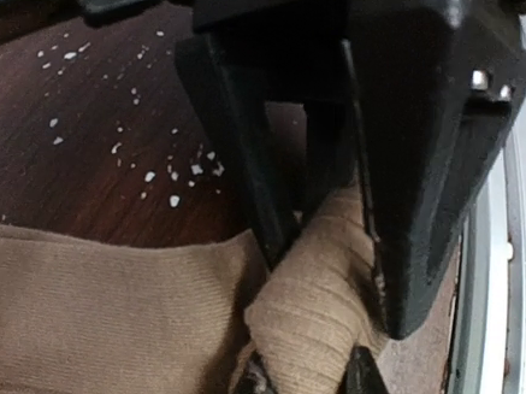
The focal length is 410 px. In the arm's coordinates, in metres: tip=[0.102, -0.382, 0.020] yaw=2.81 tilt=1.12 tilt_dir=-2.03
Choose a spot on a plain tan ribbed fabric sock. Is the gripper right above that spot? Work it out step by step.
Plain tan ribbed fabric sock: pixel (45, 333)
Where the gripper would land: (309, 364)
Offset right in the image ≈ -0.074 m
Offset up in the image ≈ 0.000 m
Image right, in the arm's axes = (cos(yaw), sin(yaw)) = (cos(2.81), sin(2.81)) = (-0.946, 0.326)
Image up, in the arm's axes = (-sin(yaw), cos(yaw)) = (-0.326, -0.946)
Move = offset right × image right + offset up × image up = -0.074 × (-0.946, 0.326) + 0.000 × (-0.326, -0.946) = (0.070, -0.024) m
Target = tip + move = (0.102, -0.382) + (0.070, -0.024) = (0.172, -0.406) m
Distance to move = √(0.070² + (-0.024)²) = 0.074 m
Lined up (within 0.02 m)? 0.074 ≥ 0.02, so no
